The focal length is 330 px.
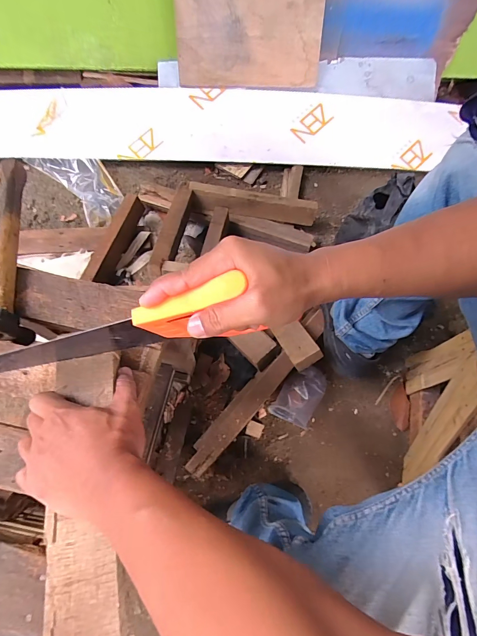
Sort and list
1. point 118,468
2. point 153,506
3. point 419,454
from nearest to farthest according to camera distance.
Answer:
point 153,506 → point 118,468 → point 419,454

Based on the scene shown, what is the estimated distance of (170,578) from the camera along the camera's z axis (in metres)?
0.19

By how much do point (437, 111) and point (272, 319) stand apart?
3.993ft

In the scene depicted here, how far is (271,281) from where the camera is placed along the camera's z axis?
23.7cm

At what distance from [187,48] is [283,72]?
291 millimetres

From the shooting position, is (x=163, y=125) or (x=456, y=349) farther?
(x=163, y=125)

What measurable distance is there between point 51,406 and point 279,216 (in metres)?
0.72

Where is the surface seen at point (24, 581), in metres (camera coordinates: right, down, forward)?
(-0.196, 0.240, 0.305)

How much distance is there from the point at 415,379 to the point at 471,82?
1.18 m

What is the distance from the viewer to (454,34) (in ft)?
3.50

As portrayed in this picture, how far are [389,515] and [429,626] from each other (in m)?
0.08

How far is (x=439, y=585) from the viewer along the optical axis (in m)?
0.25

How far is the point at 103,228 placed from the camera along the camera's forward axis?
85.1 centimetres

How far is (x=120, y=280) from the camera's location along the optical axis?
83.1 cm

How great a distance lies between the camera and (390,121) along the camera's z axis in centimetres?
101.9

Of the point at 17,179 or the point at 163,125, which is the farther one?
the point at 163,125

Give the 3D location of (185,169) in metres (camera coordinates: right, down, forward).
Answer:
(-0.153, -0.432, 0.947)

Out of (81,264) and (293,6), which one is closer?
(81,264)

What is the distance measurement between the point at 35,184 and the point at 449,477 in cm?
110.3

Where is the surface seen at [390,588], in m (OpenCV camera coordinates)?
(0.116, 0.206, 0.251)

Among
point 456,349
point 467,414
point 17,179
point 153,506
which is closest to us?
point 153,506

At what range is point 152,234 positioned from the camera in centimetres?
87.8

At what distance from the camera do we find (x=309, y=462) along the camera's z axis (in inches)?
28.36
